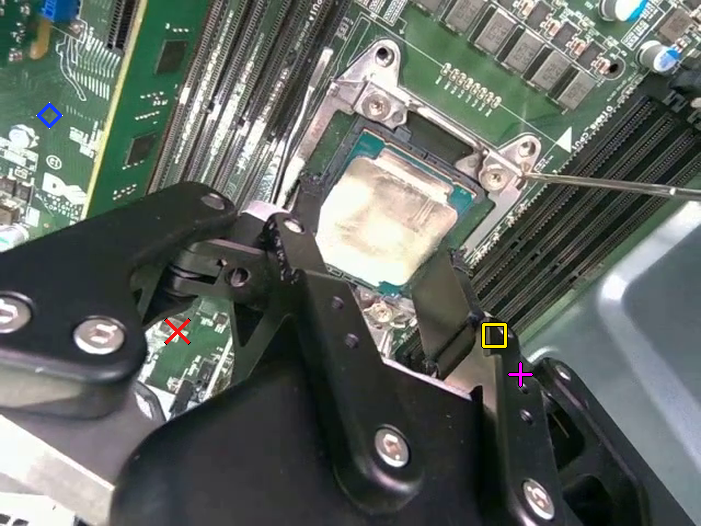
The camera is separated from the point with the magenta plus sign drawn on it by 99 mm.
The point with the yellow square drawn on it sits 111 mm from the camera.
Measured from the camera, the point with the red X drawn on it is 197 mm away.
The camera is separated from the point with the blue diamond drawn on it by 142 mm.
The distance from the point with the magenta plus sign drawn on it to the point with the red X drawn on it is 153 mm.
